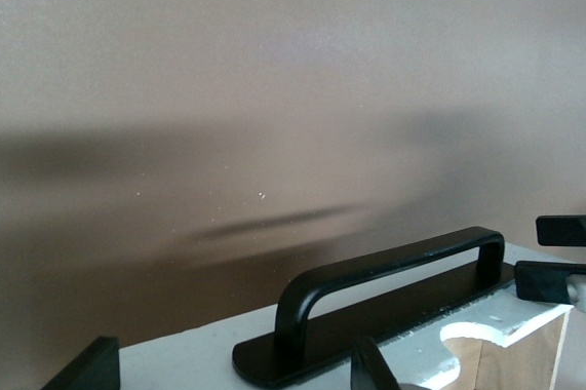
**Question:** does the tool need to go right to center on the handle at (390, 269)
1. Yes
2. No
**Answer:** 1. Yes

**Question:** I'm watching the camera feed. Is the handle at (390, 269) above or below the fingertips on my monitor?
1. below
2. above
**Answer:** 2. above

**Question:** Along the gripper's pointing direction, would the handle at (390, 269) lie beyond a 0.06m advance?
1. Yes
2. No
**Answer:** 2. No

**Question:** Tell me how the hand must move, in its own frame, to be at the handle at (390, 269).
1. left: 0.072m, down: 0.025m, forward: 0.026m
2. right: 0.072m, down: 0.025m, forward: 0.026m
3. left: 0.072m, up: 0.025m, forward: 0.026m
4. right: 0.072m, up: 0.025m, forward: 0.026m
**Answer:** 4. right: 0.072m, up: 0.025m, forward: 0.026m

